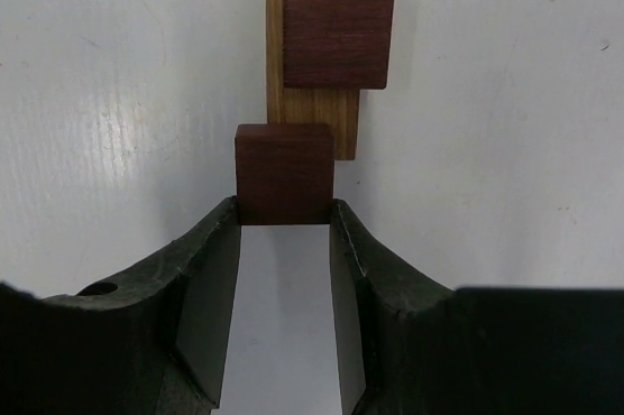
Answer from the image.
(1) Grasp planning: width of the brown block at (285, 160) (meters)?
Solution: Around 0.029 m, I'd say.
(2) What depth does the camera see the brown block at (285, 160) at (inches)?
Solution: 5.3 in from the camera.
